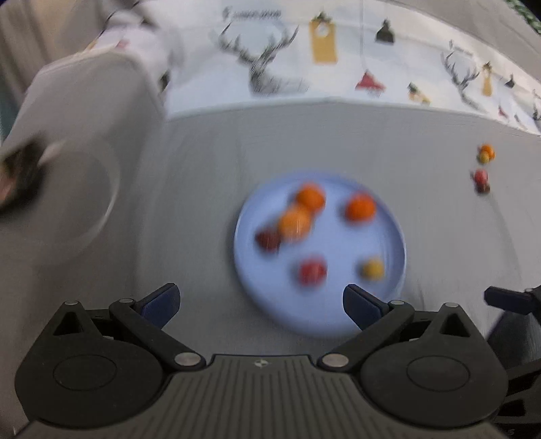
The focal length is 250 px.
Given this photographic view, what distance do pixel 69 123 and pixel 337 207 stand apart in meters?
0.33

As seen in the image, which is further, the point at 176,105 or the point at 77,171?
the point at 176,105

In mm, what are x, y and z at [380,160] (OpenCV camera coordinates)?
(189, -105, 367)

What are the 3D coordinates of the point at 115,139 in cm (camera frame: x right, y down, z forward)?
(-17.1, -9.8, 24.2)

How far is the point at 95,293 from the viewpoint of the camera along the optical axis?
179mm

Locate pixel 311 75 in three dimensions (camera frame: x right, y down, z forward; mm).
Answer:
(104, -328, 473)

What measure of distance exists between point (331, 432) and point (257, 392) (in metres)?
0.02

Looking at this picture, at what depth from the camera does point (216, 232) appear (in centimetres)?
29.7

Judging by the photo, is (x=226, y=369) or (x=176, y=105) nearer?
(x=226, y=369)

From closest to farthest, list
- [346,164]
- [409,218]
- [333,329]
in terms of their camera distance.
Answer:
[333,329] → [409,218] → [346,164]

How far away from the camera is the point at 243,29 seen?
416 mm

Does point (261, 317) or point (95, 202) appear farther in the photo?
point (261, 317)

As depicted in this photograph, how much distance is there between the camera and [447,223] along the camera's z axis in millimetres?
305

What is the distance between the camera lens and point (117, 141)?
248mm

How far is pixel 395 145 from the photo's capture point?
387 millimetres

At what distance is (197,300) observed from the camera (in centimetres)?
25.5

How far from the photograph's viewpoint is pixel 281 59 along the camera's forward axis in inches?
18.16

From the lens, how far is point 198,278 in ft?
0.88

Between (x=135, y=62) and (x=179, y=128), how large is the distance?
0.482ft

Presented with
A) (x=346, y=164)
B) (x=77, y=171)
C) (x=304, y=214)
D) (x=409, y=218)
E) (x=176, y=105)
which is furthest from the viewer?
(x=176, y=105)

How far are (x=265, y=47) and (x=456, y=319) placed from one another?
1.872 feet

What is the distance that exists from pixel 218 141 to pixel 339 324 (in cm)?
31.5
